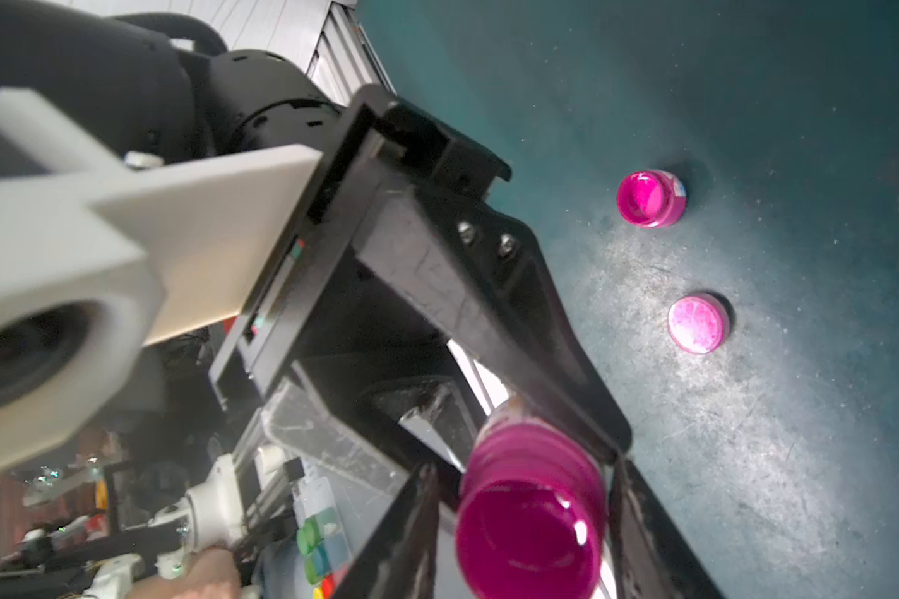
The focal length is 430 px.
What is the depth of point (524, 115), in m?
0.351
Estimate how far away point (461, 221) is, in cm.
10.7
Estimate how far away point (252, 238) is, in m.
0.102
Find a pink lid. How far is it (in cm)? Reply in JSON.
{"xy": [699, 322], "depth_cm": 25.6}
